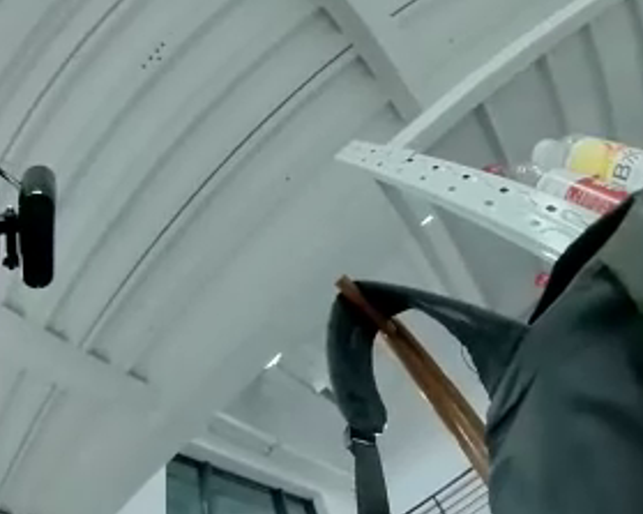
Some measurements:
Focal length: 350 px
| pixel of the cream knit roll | Can't see any cream knit roll |
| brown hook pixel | (441, 388) |
